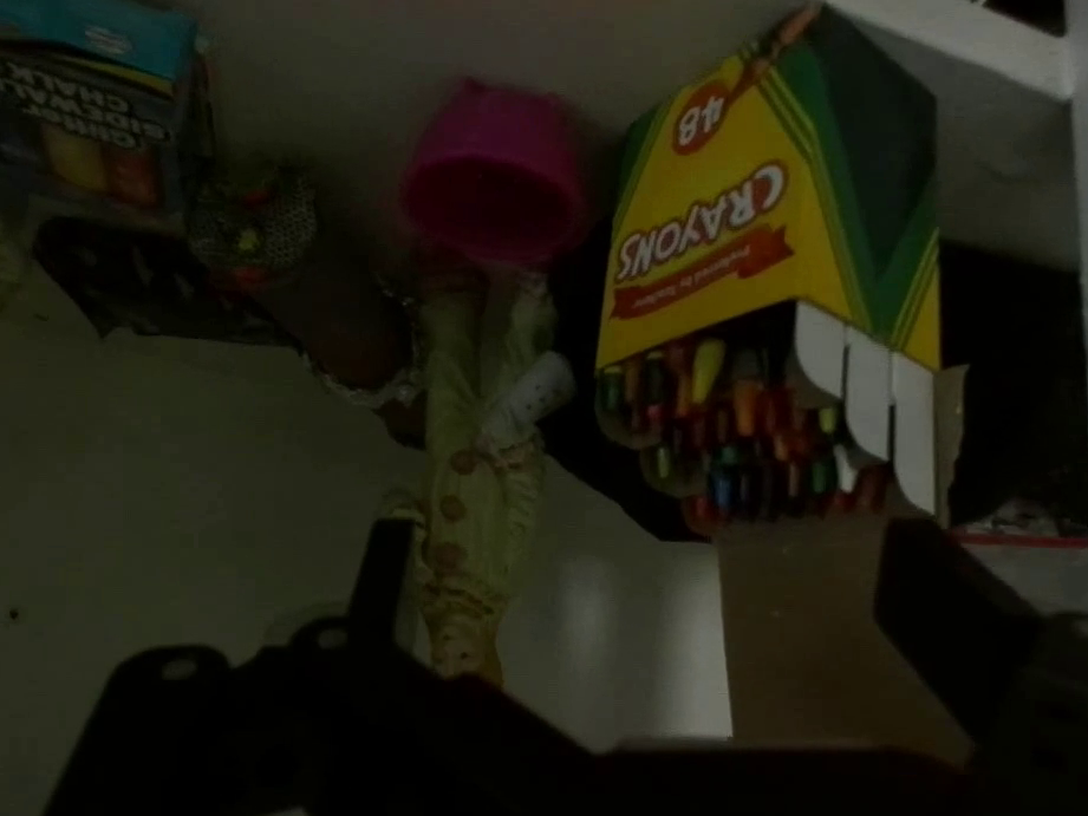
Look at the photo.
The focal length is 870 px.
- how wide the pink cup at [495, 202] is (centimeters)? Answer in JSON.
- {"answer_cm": 5.2}
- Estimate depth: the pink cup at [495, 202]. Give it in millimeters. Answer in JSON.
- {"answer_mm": 292}
